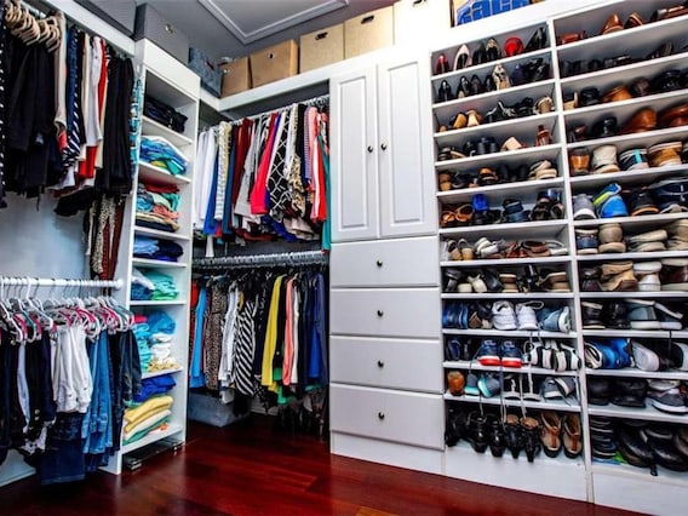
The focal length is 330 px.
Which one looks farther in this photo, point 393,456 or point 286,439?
point 286,439

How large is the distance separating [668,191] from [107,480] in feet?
9.09

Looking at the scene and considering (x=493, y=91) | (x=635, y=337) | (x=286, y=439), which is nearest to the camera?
(x=635, y=337)

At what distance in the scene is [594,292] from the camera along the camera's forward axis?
1.40 meters

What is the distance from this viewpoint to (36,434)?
1307 millimetres

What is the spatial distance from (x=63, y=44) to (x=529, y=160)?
7.27 feet

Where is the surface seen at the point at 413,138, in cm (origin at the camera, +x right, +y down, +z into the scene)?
(37, -63, 174)

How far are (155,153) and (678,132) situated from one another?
2521 millimetres

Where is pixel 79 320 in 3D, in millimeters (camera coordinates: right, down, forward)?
(-1131, 267, 1446)

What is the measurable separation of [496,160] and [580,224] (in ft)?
1.64

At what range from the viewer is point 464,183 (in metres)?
1.73

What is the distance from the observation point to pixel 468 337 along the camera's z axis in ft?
5.53

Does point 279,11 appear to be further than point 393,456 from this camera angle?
Yes

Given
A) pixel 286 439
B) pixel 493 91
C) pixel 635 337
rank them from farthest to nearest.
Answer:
pixel 286 439 > pixel 493 91 > pixel 635 337

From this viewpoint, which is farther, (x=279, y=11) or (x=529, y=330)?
(x=279, y=11)

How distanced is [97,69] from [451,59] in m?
1.77

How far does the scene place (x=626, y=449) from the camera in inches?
51.8

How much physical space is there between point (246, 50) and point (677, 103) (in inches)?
105

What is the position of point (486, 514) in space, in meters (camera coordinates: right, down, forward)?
(0.55, 0.99, 1.27)

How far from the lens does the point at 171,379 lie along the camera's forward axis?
6.38ft

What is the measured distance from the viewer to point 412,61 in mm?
1757

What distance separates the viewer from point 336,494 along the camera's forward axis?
1.41 meters

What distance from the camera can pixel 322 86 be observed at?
2.13 metres
